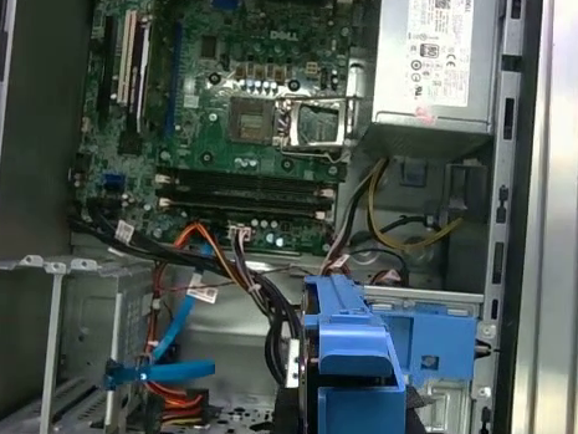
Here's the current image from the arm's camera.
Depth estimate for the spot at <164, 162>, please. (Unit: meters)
Approximately 0.463 meters.
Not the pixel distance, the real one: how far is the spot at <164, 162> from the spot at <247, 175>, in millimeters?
I'd say 79 millimeters.
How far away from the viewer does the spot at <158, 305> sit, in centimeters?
I'd estimate 40.0 centimeters.
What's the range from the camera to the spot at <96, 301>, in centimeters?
Close to 47.4 centimeters.
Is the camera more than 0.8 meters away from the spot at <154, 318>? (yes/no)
No
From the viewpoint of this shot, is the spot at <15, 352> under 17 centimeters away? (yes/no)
No
